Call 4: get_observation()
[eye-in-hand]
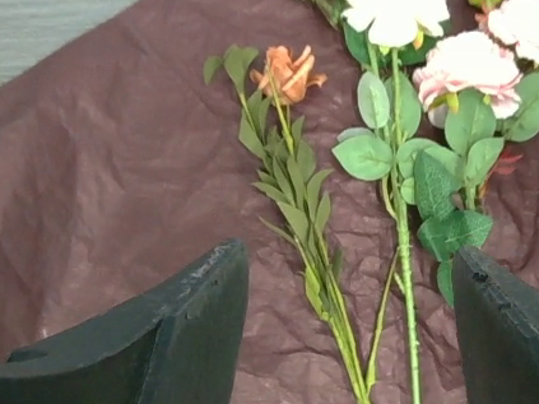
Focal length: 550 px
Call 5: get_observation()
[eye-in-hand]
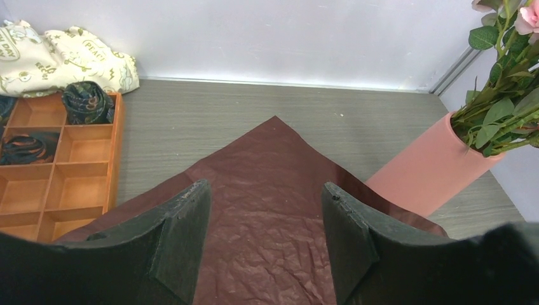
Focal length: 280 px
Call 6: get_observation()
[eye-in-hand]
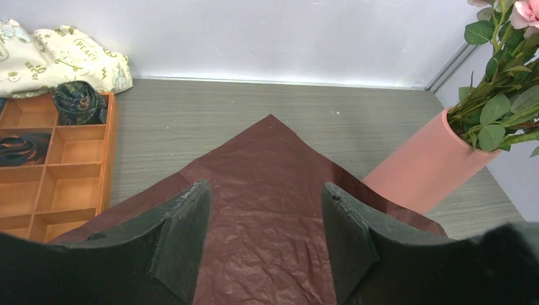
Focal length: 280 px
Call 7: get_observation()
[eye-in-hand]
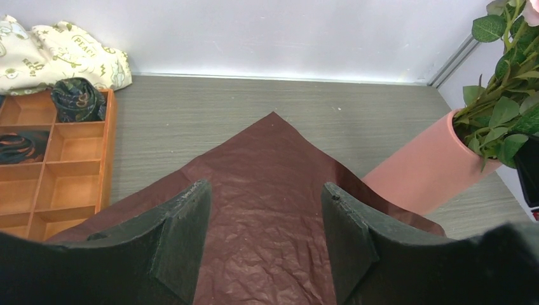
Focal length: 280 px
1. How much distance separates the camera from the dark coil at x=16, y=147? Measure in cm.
By my estimate, the dark coil at x=16, y=147 is 42.4 cm from the camera.
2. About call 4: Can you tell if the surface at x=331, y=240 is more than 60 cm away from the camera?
no
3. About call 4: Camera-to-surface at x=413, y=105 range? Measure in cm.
The range from the camera to the surface at x=413, y=105 is 37.8 cm.
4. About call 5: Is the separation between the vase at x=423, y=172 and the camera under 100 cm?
yes
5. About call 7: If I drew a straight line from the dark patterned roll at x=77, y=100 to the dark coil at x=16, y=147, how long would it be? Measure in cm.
The distance from the dark patterned roll at x=77, y=100 to the dark coil at x=16, y=147 is 11.6 cm.
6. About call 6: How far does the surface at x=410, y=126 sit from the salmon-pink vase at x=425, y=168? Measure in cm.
Taking depth into account, the salmon-pink vase at x=425, y=168 and the surface at x=410, y=126 are 43.3 cm apart.
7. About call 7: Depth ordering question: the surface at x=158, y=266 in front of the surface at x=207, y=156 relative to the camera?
yes
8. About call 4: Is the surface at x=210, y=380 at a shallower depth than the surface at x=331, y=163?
yes
